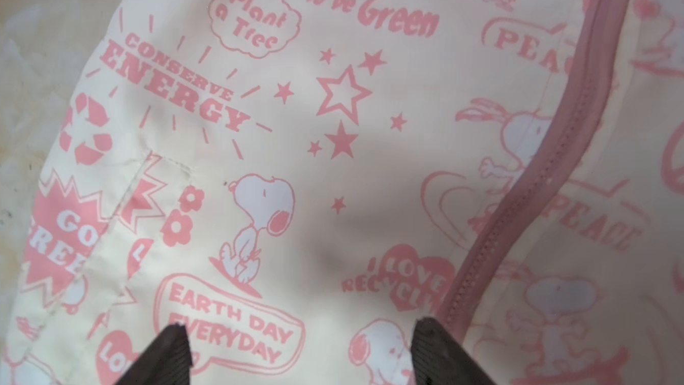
Q: how far are the fingertips from the pink zipper seen at [587, 109], in cm?
Close to 13.7 cm.
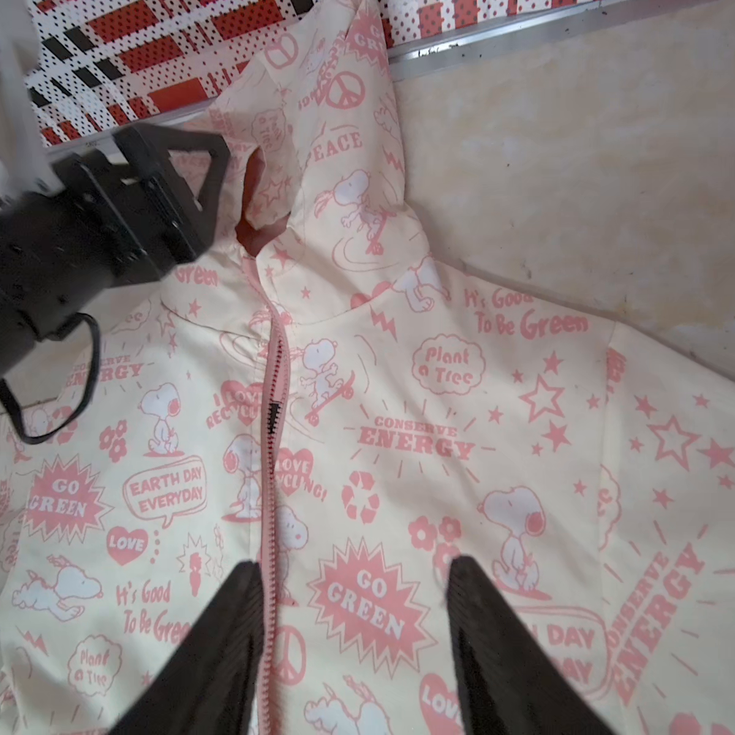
Q: how far are the fingertips from the zipper seen at [273, 445], in cm?
Close to 20.8 cm.
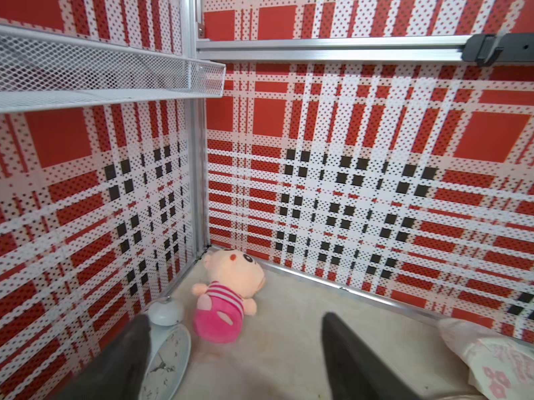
Q: how far are the fingertips from the plush doll seen at [222, 305], in cm?
Close to 31.4 cm.
